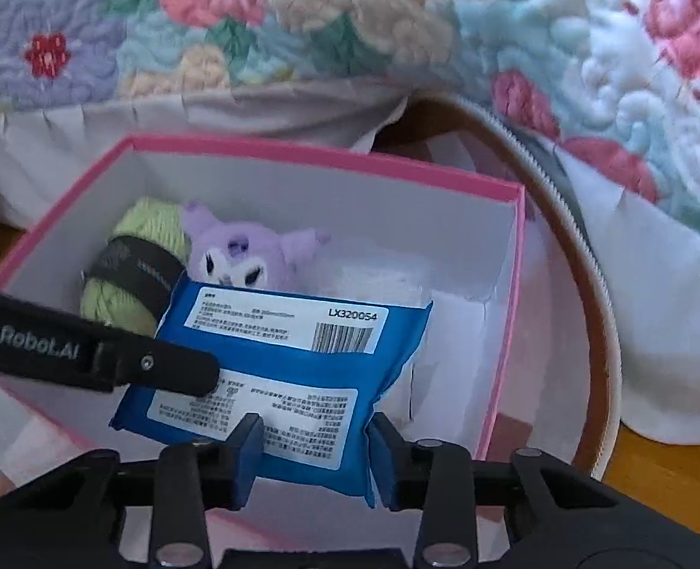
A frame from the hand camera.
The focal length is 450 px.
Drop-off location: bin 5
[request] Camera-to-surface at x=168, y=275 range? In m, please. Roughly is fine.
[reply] 0.26
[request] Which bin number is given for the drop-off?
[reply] Bin 5
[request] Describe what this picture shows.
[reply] A gripper is at a blue packet with white printed labels over a pink-edged white box that also holds a purple plush toy and a ball of green yarn, with a floral quilted fabric behind it.
